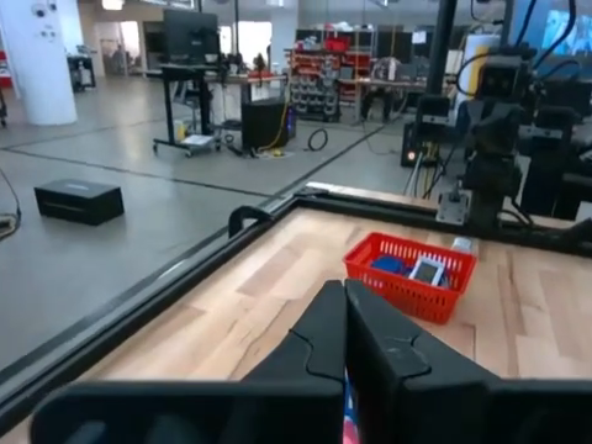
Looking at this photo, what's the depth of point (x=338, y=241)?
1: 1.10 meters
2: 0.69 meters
2
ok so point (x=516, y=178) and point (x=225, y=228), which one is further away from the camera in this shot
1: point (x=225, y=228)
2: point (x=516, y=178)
1
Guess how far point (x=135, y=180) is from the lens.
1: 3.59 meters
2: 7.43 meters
1
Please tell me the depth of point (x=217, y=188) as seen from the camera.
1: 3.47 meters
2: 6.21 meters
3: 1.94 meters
1
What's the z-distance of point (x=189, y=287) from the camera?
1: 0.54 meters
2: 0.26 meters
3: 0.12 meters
1
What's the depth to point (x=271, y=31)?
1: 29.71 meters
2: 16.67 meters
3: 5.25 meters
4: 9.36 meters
3
